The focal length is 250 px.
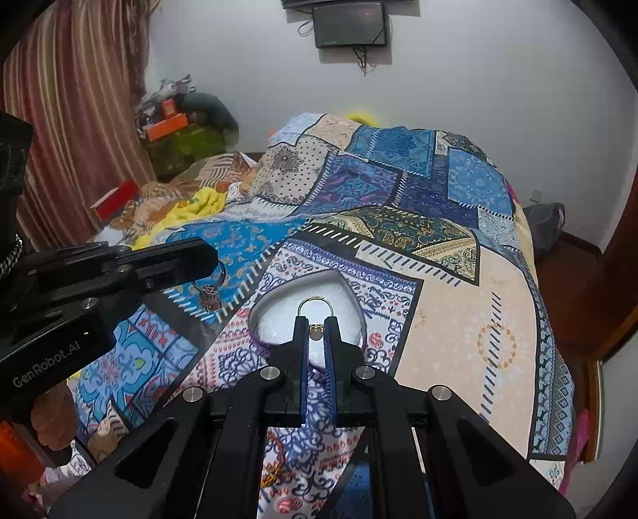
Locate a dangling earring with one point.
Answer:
[209,290]

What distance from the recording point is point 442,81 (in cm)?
90.2

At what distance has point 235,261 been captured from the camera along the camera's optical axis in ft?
1.03

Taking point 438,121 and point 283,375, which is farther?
point 438,121

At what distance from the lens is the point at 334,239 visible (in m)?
0.30

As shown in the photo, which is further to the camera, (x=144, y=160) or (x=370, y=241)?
(x=144, y=160)

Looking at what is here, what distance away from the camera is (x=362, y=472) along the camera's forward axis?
12.3cm

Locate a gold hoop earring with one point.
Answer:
(315, 302)

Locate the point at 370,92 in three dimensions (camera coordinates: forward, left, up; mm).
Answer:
(1125, -338, 975)

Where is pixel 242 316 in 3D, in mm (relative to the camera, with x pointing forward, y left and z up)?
(249, 71, -54)

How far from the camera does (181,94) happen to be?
3.903ft

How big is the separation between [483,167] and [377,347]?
0.64 meters

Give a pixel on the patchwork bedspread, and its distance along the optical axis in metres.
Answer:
[459, 319], 0.223 metres

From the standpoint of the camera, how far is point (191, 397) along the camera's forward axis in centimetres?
6.3

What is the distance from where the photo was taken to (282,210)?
0.54 m

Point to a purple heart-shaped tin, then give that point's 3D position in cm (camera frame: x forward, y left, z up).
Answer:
(279, 319), at (20.8, 2.7, -4.8)

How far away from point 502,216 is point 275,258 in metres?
0.56

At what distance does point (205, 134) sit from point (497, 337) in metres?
1.86

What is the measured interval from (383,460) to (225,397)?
51 millimetres

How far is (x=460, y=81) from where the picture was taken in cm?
85.0

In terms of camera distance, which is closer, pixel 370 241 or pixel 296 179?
pixel 370 241
